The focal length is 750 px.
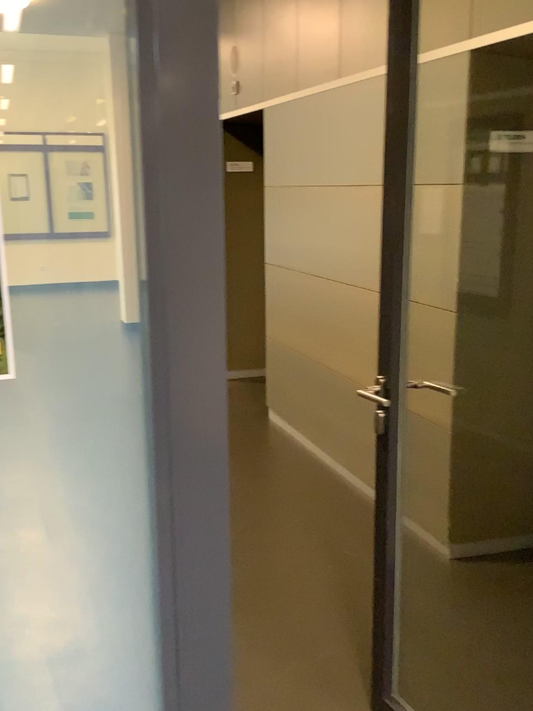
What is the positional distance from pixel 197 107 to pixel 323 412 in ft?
11.9

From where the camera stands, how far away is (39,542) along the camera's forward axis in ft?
11.4

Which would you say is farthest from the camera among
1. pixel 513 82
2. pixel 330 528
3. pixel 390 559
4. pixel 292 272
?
pixel 292 272

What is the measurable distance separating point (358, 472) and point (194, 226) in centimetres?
335

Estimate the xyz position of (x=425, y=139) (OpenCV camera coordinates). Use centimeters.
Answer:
(62, -85, 293)

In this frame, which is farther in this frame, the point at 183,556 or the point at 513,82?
the point at 513,82

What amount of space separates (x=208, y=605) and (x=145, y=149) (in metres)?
0.55

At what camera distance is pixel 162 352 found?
0.85 meters

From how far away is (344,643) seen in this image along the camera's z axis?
8.71 ft

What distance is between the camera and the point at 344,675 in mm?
2492

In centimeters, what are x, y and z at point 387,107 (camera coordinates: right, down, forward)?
(31, -64, 193)

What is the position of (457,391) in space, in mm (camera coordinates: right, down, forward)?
(802, 151, 3182)

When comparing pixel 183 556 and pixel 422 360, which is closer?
pixel 183 556

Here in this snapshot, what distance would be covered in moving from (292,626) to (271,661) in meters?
0.20

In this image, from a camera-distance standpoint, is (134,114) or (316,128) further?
(316,128)

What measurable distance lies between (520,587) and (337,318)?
162cm

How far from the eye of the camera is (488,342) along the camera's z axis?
3139mm

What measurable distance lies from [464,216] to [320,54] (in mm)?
1548

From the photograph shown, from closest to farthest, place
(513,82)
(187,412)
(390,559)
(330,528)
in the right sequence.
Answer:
(187,412) < (390,559) < (513,82) < (330,528)

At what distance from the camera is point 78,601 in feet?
10.1

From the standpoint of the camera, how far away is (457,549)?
10.8 feet

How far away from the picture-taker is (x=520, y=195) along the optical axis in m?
2.98

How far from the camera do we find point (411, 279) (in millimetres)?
2993
